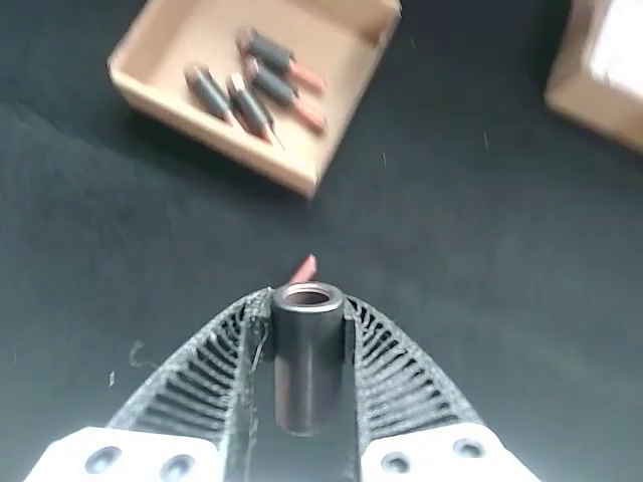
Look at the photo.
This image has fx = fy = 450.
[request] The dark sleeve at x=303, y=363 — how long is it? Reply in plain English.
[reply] Roughly 4 cm at its longest.
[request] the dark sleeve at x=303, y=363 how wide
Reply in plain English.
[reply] It's about 2 cm across.
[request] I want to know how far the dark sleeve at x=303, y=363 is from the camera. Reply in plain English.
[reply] Maybe 12 cm.
